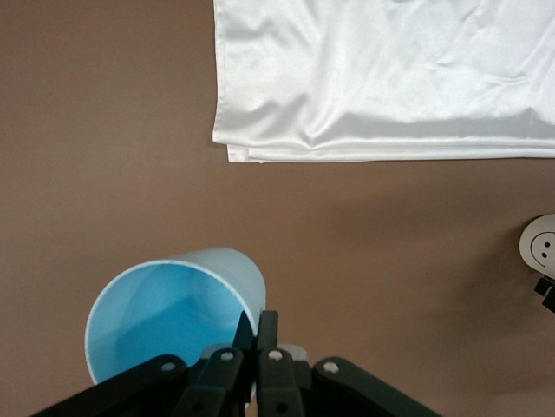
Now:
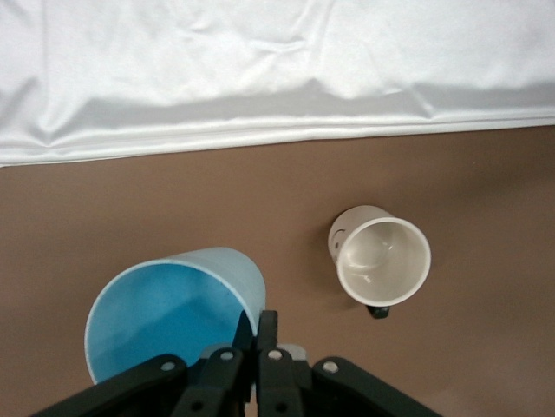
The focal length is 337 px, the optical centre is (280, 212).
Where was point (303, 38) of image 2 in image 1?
[527, 75]
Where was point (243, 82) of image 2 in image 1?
[472, 107]
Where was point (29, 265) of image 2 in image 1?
[267, 244]
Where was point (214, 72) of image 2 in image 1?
[450, 98]
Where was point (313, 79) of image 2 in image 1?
[529, 108]
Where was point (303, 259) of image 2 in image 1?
[495, 254]
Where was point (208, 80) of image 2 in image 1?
[444, 104]
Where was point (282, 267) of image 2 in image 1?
[476, 259]
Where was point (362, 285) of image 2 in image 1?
out of view
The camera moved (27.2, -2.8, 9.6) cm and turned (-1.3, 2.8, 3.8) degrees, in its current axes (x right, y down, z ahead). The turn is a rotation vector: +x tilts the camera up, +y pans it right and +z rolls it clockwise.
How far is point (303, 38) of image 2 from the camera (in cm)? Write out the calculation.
In image 1: (527, 75)
Lens distortion: small
Without the rotation = (527, 75) rotated by (1.3, -2.8, -3.8) degrees = (495, 55)
Disparity in x = 495 − 303 = 192 px
Pixels from centre = 495 − 280 = 215 px
Depth = (focal length × move right − pixels from centre × move ahead) / disparity = (337 × 27.2 − 215 × 9.6) / 192 = (9166.4 − 2064) / 192 = 7102.4 / 192 = 37.0 cm
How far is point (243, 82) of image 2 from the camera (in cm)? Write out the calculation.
In image 1: (472, 107)
Lens distortion: small
Without the rotation = (472, 107) rotated by (1.3, -2.8, -3.8) degrees = (445, 90)
Disparity in x = 445 − 243 = 202 px
Pixels from centre = 445 − 280 = 165 px
Depth = (focal length × move right − pixels from centre × move ahead) / disparity = (337 × 27.2 − 165 × 9.6) / 202 = (9166.4 − 1584) / 202 = 7582.4 / 202 = 37.5 cm
